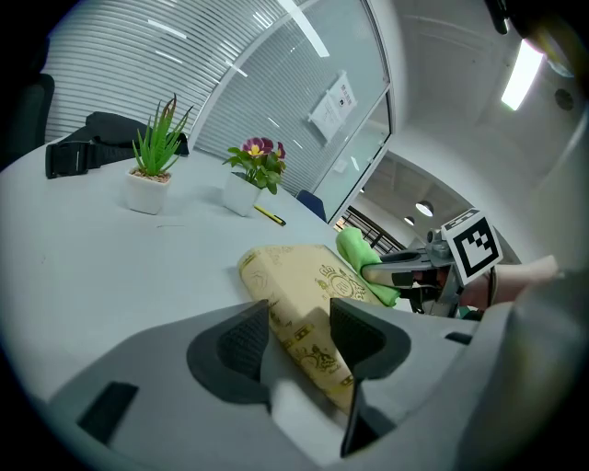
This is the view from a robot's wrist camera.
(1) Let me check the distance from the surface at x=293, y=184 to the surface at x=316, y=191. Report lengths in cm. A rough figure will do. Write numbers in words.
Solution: thirty-six centimetres
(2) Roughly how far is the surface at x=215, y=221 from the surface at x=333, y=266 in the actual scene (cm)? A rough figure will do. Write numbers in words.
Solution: nineteen centimetres
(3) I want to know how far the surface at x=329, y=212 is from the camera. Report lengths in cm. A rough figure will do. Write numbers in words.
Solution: two hundred five centimetres
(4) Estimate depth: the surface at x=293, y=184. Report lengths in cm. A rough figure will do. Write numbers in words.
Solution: one hundred ten centimetres
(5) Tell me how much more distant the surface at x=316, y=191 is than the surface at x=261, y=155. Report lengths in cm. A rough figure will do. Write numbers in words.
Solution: one hundred sixteen centimetres
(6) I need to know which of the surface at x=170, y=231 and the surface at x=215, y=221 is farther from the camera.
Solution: the surface at x=215, y=221
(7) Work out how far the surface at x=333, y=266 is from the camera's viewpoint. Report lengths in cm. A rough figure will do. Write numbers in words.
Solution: eighteen centimetres
